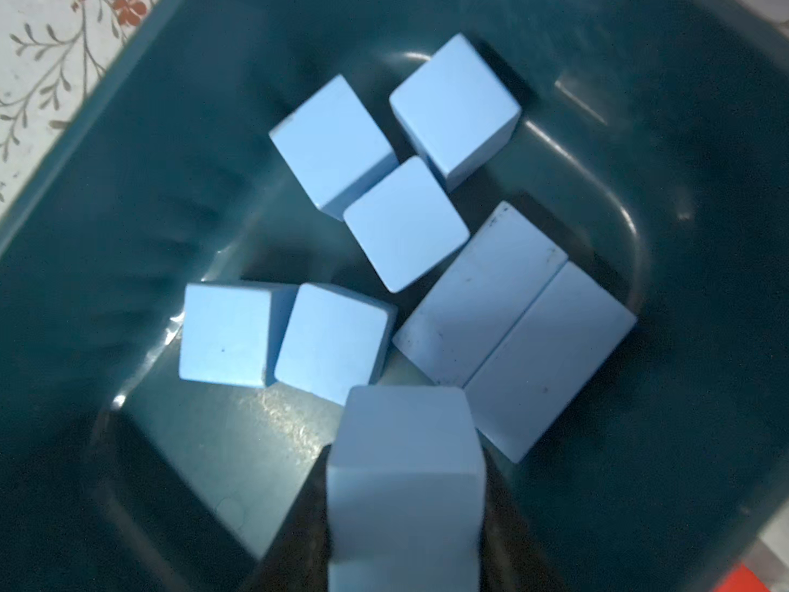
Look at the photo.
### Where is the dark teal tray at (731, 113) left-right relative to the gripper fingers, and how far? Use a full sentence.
To line the gripper up with the dark teal tray at (731, 113), it needs to move 3.0 in right.

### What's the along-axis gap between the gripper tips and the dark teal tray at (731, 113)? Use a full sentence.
Along the tool axis, the dark teal tray at (731, 113) sits beyond the tool tip by 1.1 in.

